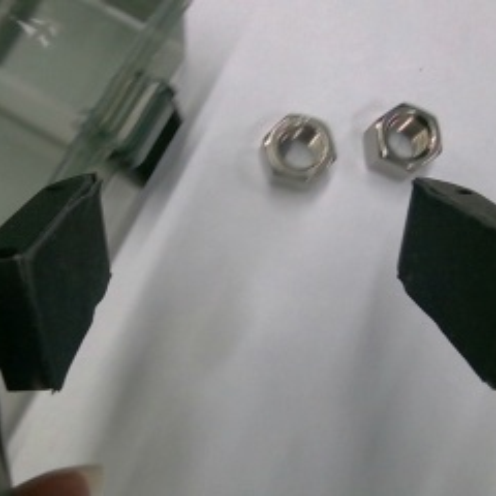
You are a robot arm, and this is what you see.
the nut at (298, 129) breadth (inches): 0.9
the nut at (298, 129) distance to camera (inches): 5.6
